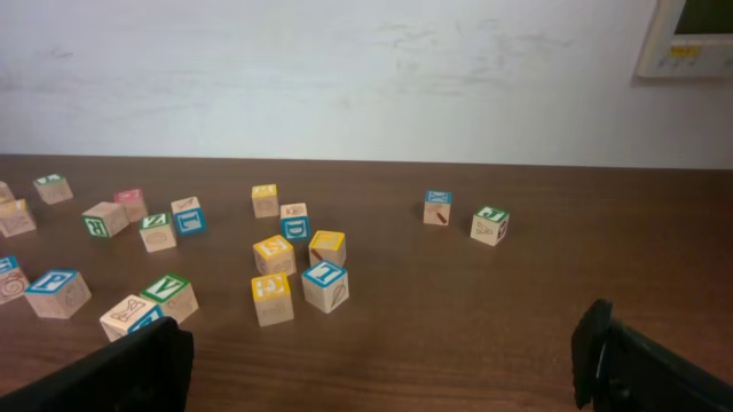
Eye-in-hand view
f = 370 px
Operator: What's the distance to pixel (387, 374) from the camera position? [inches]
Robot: 10.9 inches
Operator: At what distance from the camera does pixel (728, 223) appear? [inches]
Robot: 17.5 inches
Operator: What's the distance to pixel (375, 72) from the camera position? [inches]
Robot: 21.8 inches
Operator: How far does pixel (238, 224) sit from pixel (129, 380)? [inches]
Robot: 15.9 inches
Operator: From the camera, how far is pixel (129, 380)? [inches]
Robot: 2.8 inches
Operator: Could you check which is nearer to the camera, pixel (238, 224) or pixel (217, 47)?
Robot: Pixel (238, 224)
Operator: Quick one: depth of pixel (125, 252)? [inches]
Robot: 16.3 inches
